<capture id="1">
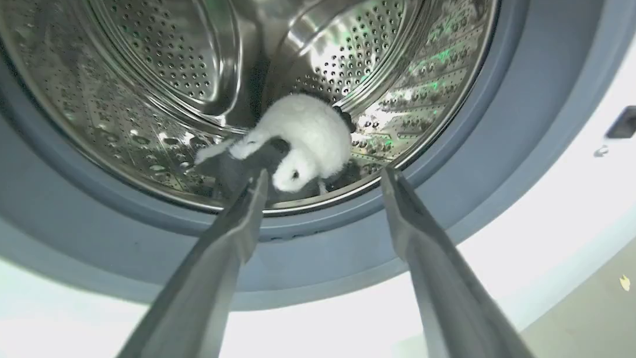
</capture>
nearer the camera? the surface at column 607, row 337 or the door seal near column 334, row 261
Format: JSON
{"answer": "door seal near column 334, row 261"}
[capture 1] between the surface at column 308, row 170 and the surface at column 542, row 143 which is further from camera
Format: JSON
{"answer": "surface at column 308, row 170"}
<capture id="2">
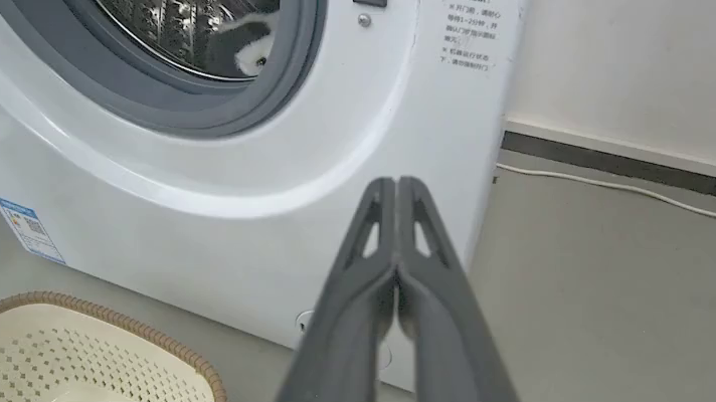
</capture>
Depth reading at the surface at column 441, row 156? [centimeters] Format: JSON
{"answer_cm": 33.6}
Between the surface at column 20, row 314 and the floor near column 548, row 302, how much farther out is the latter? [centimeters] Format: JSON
{"answer_cm": 16.6}
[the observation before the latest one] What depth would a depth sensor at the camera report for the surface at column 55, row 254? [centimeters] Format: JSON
{"answer_cm": 17.0}
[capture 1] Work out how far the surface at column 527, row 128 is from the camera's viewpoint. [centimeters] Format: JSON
{"answer_cm": 16.0}
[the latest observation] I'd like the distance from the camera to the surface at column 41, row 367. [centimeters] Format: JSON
{"answer_cm": 58.3}
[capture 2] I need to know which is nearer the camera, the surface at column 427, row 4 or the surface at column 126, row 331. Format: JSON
{"answer": "surface at column 427, row 4"}
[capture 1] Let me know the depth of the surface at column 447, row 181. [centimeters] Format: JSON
{"answer_cm": 21.0}
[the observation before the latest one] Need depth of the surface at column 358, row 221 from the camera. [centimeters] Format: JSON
{"answer_cm": 24.9}
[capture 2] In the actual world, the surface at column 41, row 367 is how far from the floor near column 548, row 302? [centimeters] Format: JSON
{"answer_cm": 64.1}
